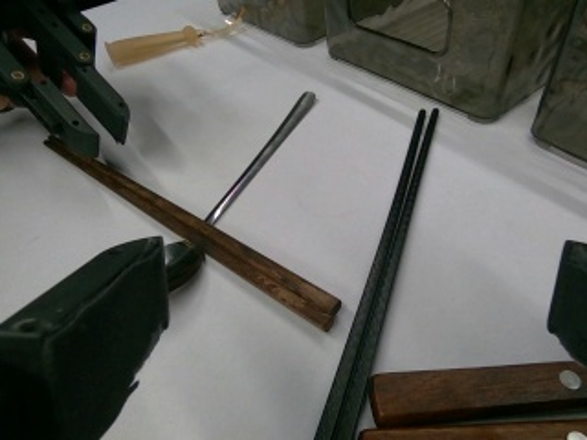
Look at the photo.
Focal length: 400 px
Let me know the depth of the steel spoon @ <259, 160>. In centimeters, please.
23.5 centimeters
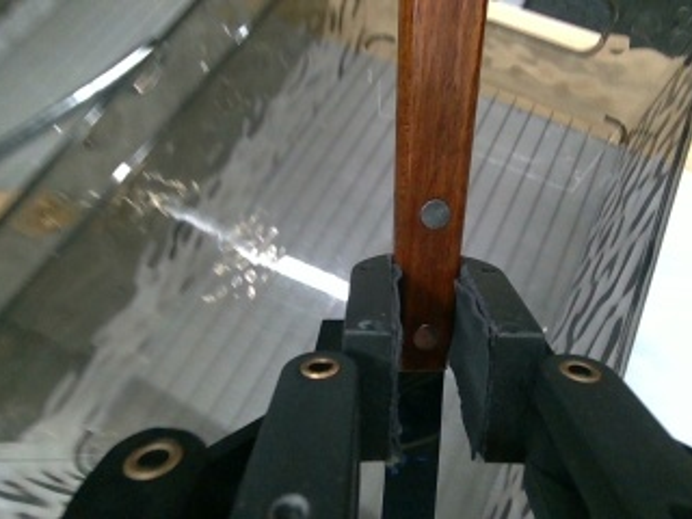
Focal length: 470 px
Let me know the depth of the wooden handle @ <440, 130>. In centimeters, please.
8.0 centimeters
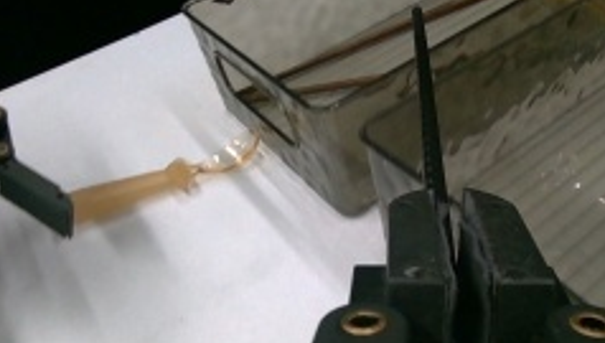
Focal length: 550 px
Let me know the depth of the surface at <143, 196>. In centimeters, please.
34.9 centimeters
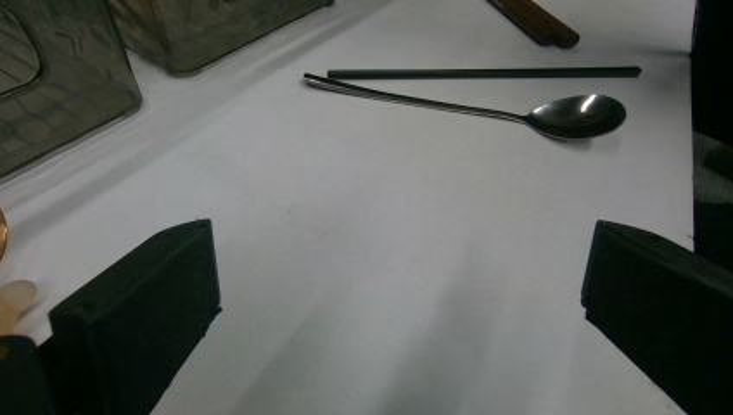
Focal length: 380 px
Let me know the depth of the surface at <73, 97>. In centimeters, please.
15.5 centimeters
